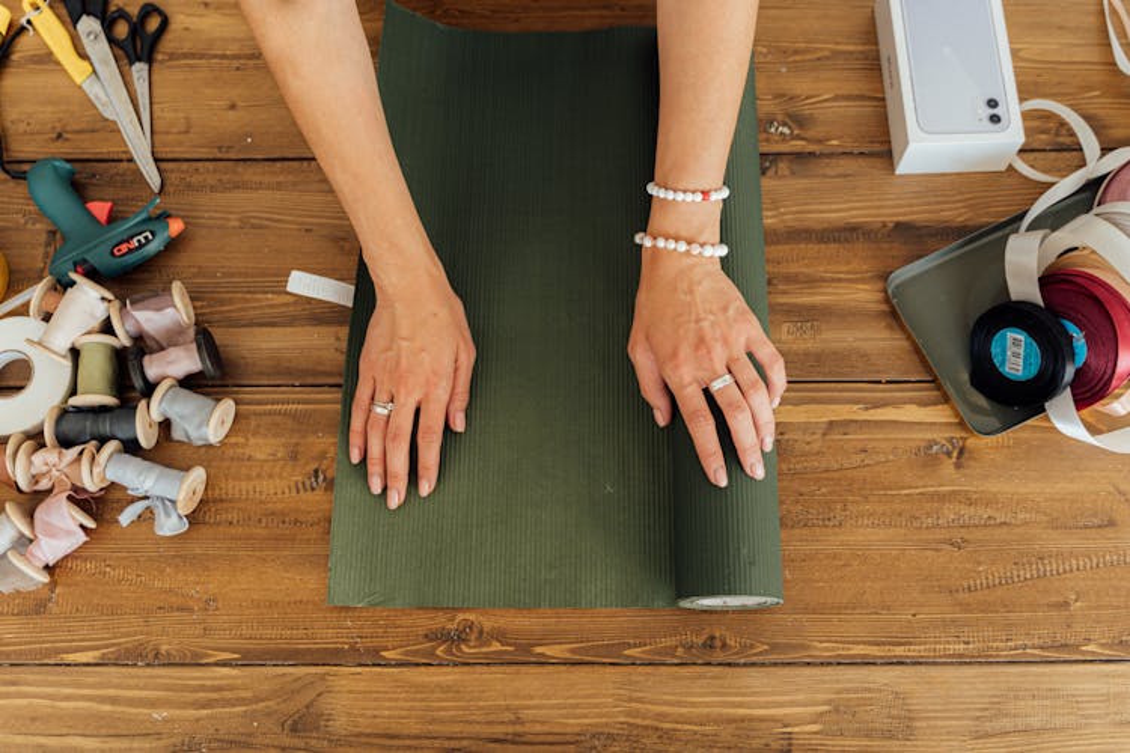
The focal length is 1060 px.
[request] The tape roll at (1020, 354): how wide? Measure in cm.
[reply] 7.7 cm
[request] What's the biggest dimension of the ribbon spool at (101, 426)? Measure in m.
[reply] 0.081 m
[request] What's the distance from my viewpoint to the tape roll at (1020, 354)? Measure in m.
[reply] 0.735 m
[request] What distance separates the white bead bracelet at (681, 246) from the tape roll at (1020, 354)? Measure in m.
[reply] 0.249 m
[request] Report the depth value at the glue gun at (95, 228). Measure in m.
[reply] 0.804 m
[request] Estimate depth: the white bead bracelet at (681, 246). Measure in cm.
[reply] 72.1 cm
